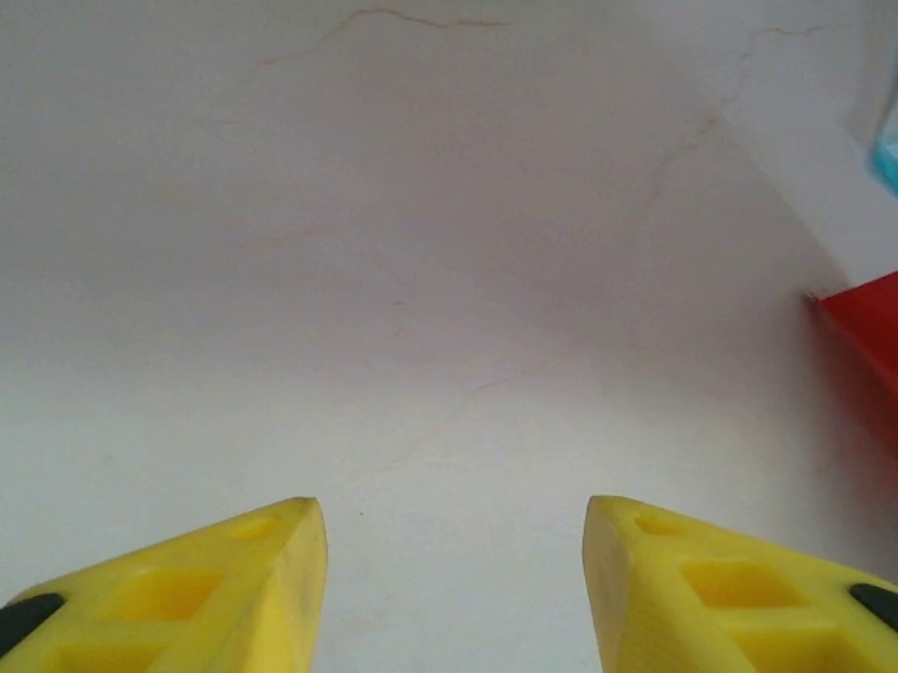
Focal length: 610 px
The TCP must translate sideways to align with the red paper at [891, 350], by 8 inches to the right.
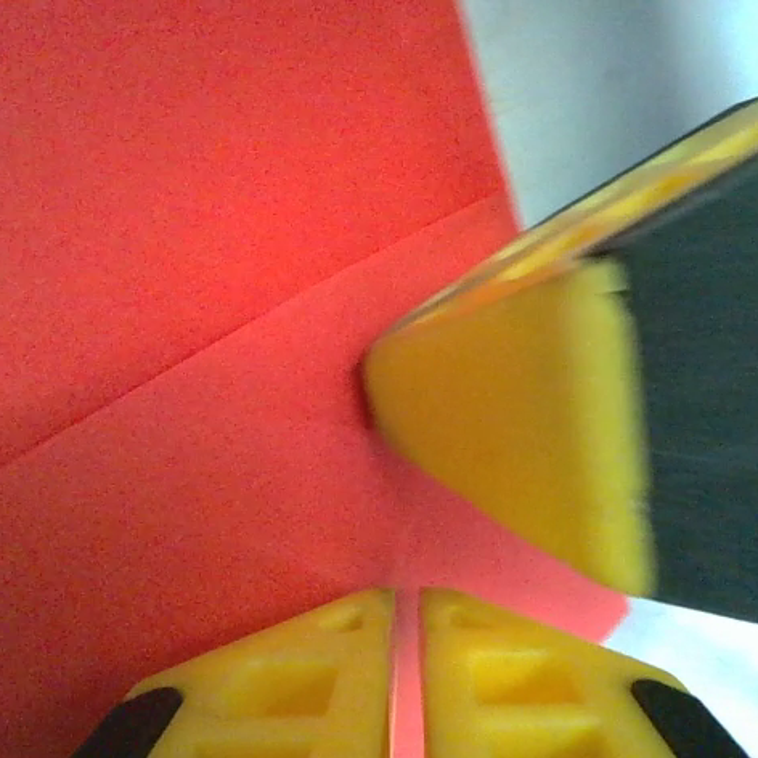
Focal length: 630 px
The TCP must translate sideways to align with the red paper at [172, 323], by 1 inch to the left.
